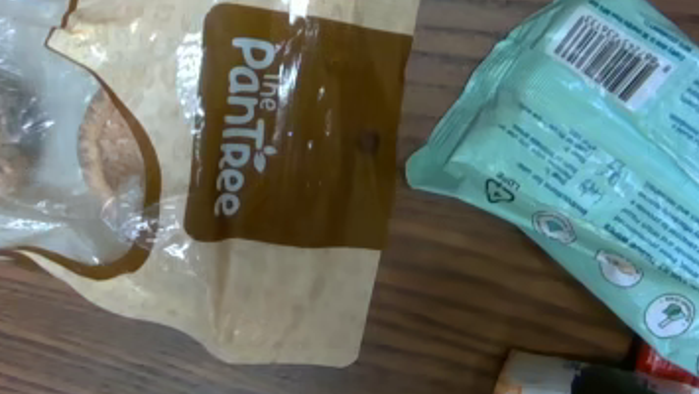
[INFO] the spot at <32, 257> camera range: 21.5 cm
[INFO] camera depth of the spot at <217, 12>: 17.4 cm
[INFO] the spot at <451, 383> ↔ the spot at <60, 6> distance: 17.6 cm
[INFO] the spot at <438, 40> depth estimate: 20.1 cm
